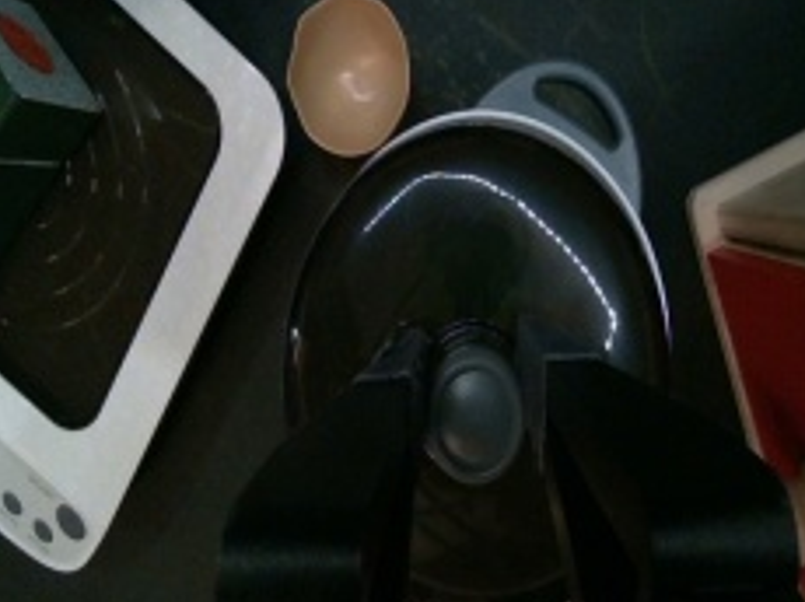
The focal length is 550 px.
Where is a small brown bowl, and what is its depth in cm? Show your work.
Position in the image: (348, 61)
Opposite edges: (288, 71), (407, 71)
Apparent size = 407 - 288 = 119 px
Actual size ~ 4.3 cm
Distance = focal length * actual size / apparent size = 550 * 4.3 / 119 = 19.9 cm
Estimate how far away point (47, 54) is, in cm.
18.8
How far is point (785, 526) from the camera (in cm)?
7.2
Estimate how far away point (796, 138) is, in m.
0.22
